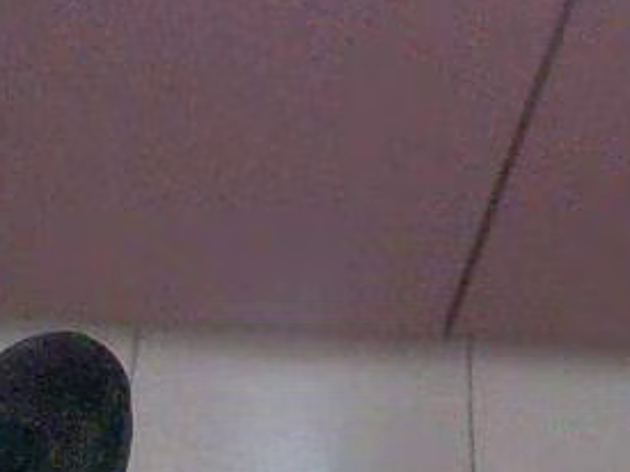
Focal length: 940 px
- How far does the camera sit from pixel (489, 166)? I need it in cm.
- 57.6 centimetres
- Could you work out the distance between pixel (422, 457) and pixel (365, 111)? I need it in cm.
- 37.4 centimetres
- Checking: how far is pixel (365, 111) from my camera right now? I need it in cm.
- 53.8 centimetres
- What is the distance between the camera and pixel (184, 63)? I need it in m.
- 0.513 metres
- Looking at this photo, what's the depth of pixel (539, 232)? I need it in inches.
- 25.2 inches
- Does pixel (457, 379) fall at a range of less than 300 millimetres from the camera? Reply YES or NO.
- NO
